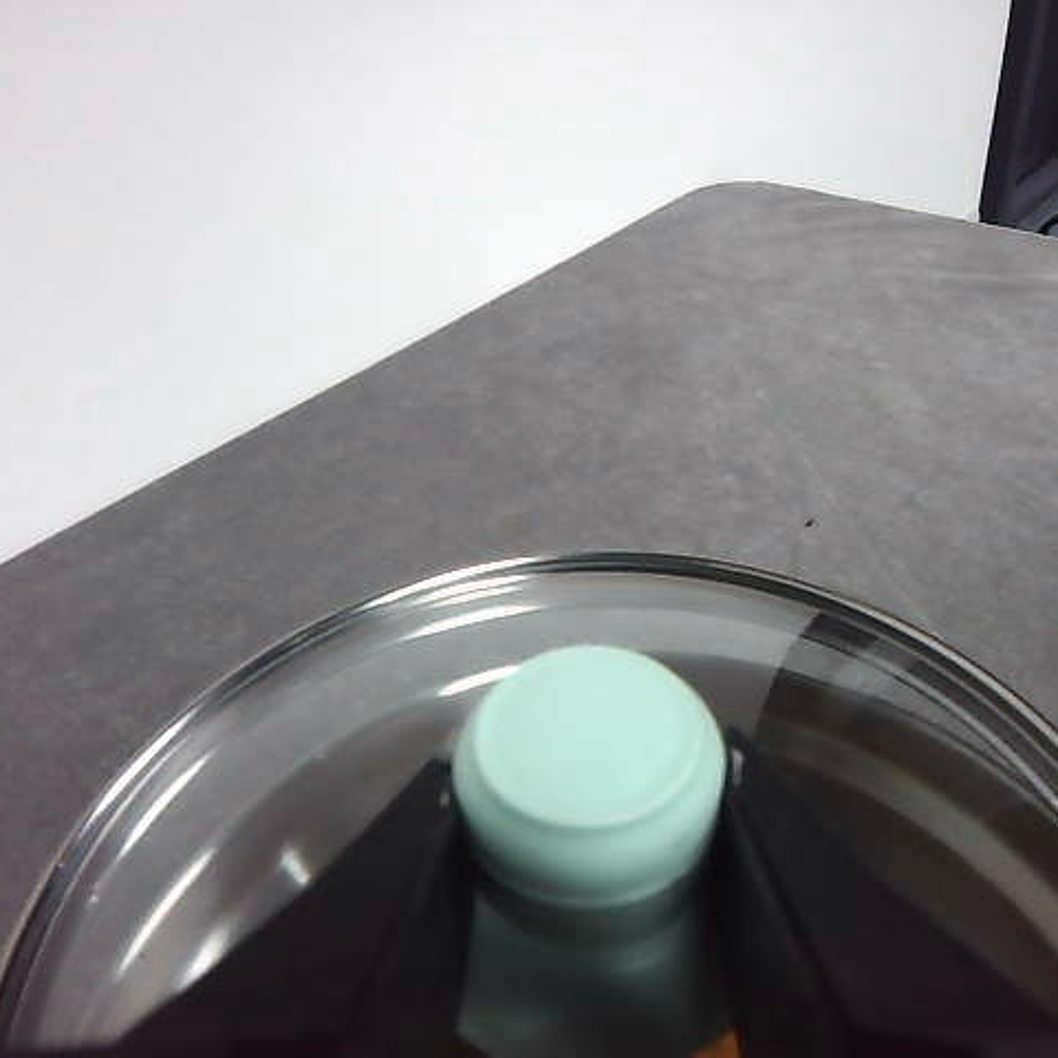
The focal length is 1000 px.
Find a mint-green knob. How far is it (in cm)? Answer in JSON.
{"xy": [587, 761], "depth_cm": 10.6}
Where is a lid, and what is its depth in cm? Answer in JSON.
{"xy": [951, 787], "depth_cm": 16.7}
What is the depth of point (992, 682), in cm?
17.2
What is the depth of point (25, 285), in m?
0.43
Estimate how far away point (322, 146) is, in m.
0.52
